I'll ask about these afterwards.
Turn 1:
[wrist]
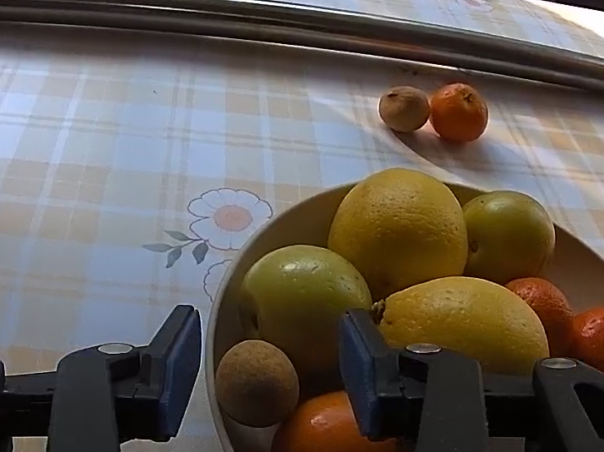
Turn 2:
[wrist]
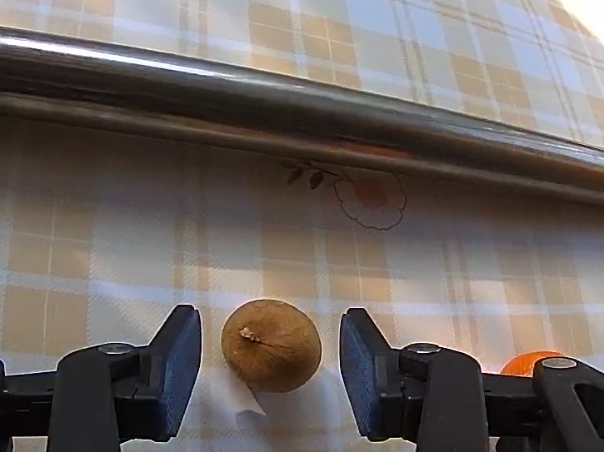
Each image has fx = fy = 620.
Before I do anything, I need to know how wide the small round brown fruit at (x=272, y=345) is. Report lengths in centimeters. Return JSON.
{"result_cm": 2.9}
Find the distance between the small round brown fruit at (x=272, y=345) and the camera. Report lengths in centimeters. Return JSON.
{"result_cm": 16.6}
